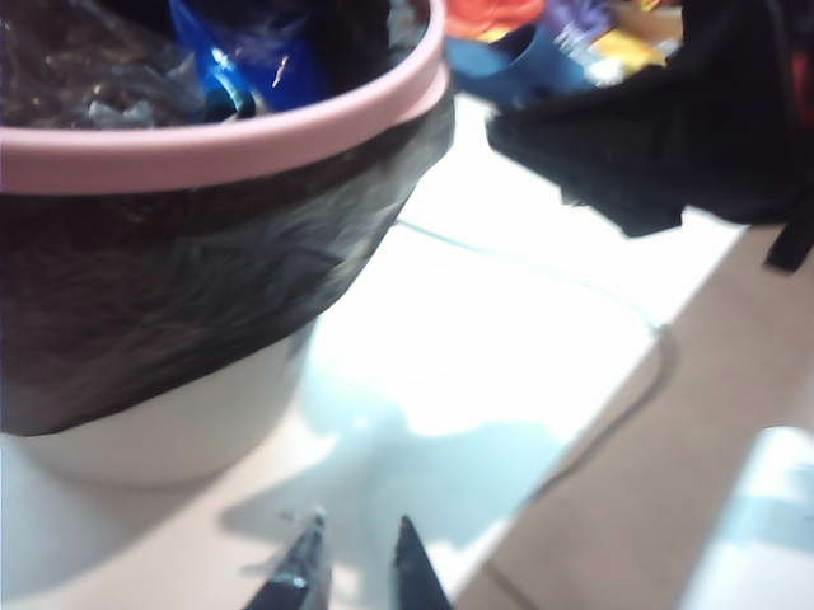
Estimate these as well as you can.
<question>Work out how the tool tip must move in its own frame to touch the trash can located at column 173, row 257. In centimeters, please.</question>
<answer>5.9 cm to the left, 1.3 cm up, 8.2 cm forward.</answer>
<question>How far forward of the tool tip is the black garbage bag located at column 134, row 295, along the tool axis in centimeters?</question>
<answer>8.3 cm.</answer>
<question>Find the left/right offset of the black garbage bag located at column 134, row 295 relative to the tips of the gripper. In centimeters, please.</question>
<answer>7.3 cm to the left.</answer>
